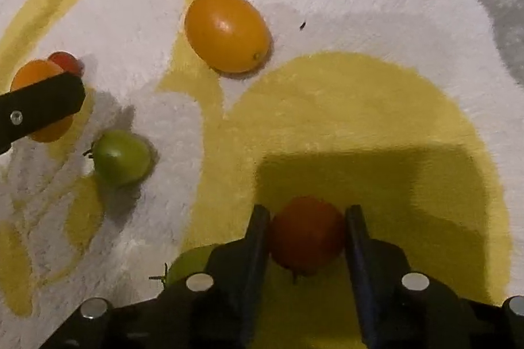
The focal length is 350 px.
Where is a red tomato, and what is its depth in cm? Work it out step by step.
Position in the image: (308, 235)
Opposite edges: (277, 263), (337, 207)
Apparent span = √((337 - 277)² + (263 - 207)²) = 82 px
True span ≈ 2.8 cm
Depth = focal length × true span / apparent span = 350 × 2.8 / 82 = 12.0 cm
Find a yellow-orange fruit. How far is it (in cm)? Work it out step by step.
Position in the image: (226, 32)
Opposite edges: (201, 59), (254, 7)
Apparent span = √((254 - 201)² + (59 - 7)²) = 74 px
True span ≈ 3.3 cm
Depth = focal length × true span / apparent span = 350 × 3.3 / 74 = 15.6 cm
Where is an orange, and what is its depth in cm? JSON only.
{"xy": [34, 73], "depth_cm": 12.5}
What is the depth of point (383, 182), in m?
0.14
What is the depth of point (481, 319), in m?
0.06
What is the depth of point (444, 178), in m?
0.13
